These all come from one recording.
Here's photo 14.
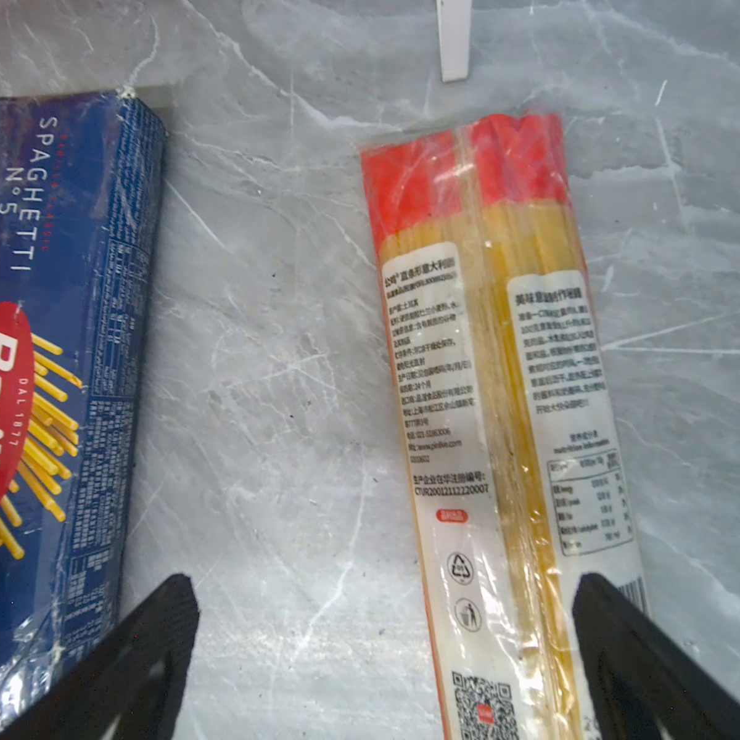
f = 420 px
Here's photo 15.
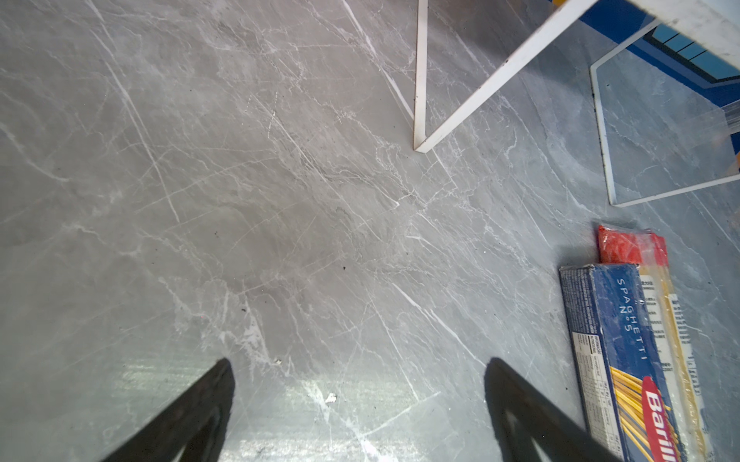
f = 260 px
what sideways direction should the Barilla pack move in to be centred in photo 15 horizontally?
left

